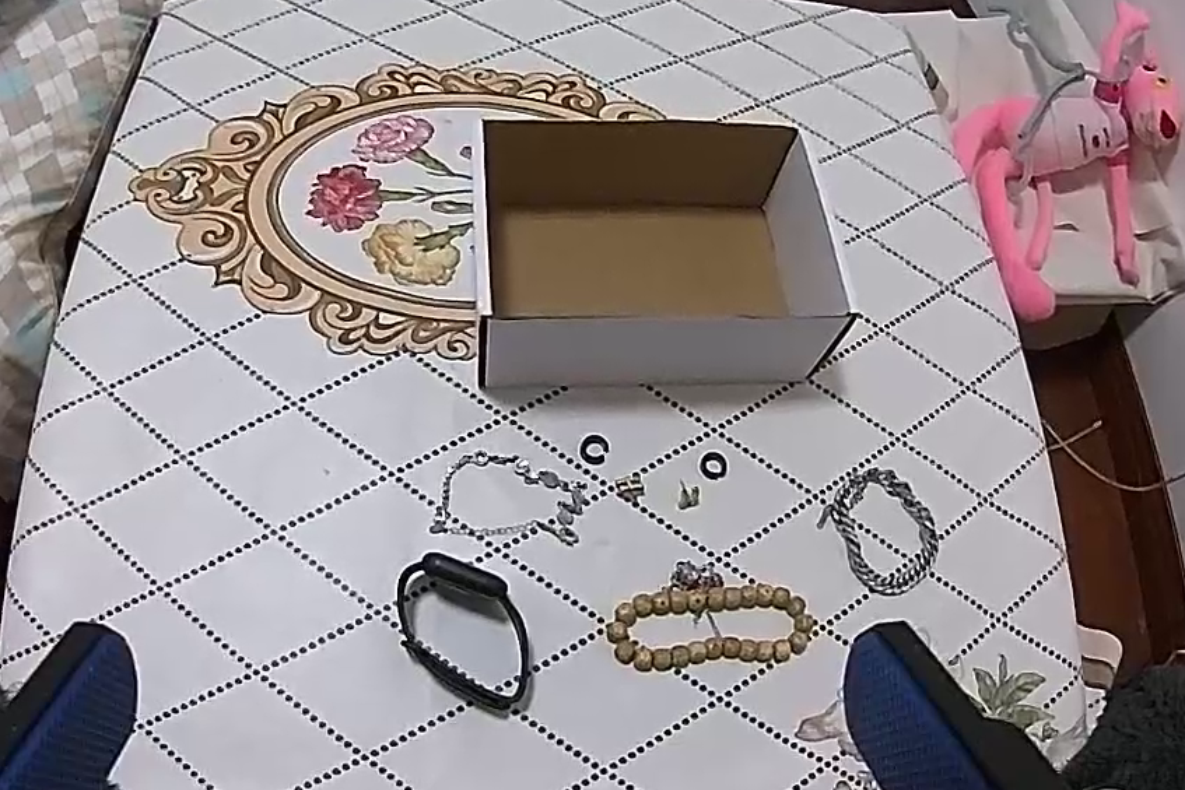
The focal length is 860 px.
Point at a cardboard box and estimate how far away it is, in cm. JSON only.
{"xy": [637, 250], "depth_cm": 46.5}
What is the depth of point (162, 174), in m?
0.485
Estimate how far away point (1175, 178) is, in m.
0.733
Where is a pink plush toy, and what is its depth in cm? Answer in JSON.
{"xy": [1003, 143], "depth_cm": 84.8}
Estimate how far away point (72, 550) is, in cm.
38.2
